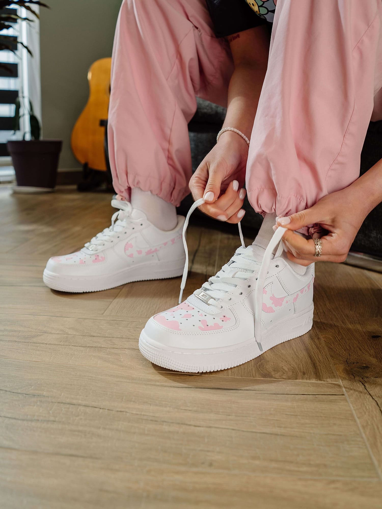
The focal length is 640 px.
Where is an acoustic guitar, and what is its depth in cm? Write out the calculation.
Position in the image: (92, 118)
Edges: (87, 167), (102, 59)
Size in pixels = sqrt((102 - 87)^2 + (167 - 59)^2) = 109 px
Real size: about 45.5 cm
Distance from the camera = focal length * real size / size in pixels = 640 * 45.5 / 109 = 267.2 cm
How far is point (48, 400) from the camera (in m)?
0.718
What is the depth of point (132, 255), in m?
1.099
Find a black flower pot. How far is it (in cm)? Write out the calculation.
Position in the image: (35, 164)
Edges: (35, 140), (36, 191)
Size in pixels = sqrt((36 - 35)^2 + (191 - 140)^2) = 51 px
Real size: about 19.4 cm
Distance from the camera = focal length * real size / size in pixels = 640 * 19.4 / 51 = 243.5 cm
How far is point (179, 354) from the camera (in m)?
0.781
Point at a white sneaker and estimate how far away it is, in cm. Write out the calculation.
Position in the image: (234, 314)
Edges: (148, 359), (313, 271)
Size in pixels = sqrt((313 - 148)^2 + (359 - 271)^2) = 187 px
Real size: about 24.2 cm
Distance from the camera = focal length * real size / size in pixels = 640 * 24.2 / 187 = 82.8 cm
